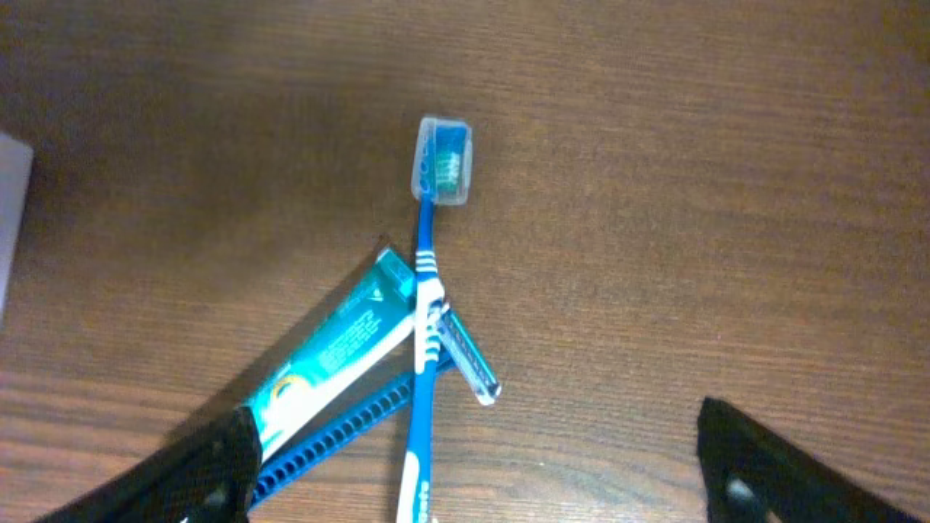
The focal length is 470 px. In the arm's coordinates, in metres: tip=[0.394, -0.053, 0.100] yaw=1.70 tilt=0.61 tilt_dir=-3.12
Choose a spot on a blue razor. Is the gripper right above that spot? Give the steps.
Blue razor: pixel (468, 356)
Where the gripper would land: (441, 385)
Error right in the image ≈ 0.010 m
Error up in the image ≈ 0.013 m
Image right, in the arm's axes = (cos(yaw), sin(yaw)) = (cos(1.70), sin(1.70)) = (-0.129, 0.992)
Image up, in the arm's axes = (-sin(yaw), cos(yaw)) = (-0.992, -0.129)
Move = error right × image right + error up × image up = 0.010 × (-0.129, 0.992) + 0.013 × (-0.992, -0.129) = (-0.014, 0.008) m
Target = tip + move = (0.394, -0.053) + (-0.014, 0.008) = (0.380, -0.045) m
Length of the move = √((-0.014)² + 0.008²) = 0.016 m
Lined up (within 0.02 m)? 0.016 < 0.02, so yes
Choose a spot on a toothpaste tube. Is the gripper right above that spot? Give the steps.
Toothpaste tube: pixel (337, 353)
Where the gripper would land: (441, 385)
Error right in the image ≈ -0.043 m
Error up in the image ≈ 0.013 m
Image right, in the arm's axes = (cos(yaw), sin(yaw)) = (cos(1.70), sin(1.70)) = (-0.129, 0.992)
Image up, in the arm's axes = (-sin(yaw), cos(yaw)) = (-0.992, -0.129)
Move = error right × image right + error up × image up = -0.043 × (-0.129, 0.992) + 0.013 × (-0.992, -0.129) = (-0.007, -0.044) m
Target = tip + move = (0.394, -0.053) + (-0.007, -0.044) = (0.387, -0.097) m
Length of the move = √((-0.007)² + (-0.044)²) = 0.045 m
Lined up (within 0.02 m)? 0.045 ≥ 0.02, so no
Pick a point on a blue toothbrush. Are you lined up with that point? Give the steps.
Blue toothbrush: pixel (423, 291)
Where the gripper would land: (441, 385)
Error right in the image ≈ -0.009 m
Error up in the image ≈ 0.038 m
Image right, in the arm's axes = (cos(yaw), sin(yaw)) = (cos(1.70), sin(1.70)) = (-0.129, 0.992)
Image up, in the arm's axes = (-sin(yaw), cos(yaw)) = (-0.992, -0.129)
Move = error right × image right + error up × image up = -0.009 × (-0.129, 0.992) + 0.038 × (-0.992, -0.129) = (-0.037, -0.014) m
Target = tip + move = (0.394, -0.053) + (-0.037, -0.014) = (0.357, -0.067) m
Length of the move = √((-0.037)² + (-0.014)²) = 0.040 m
Lined up (within 0.02 m)? 0.040 ≥ 0.02, so no
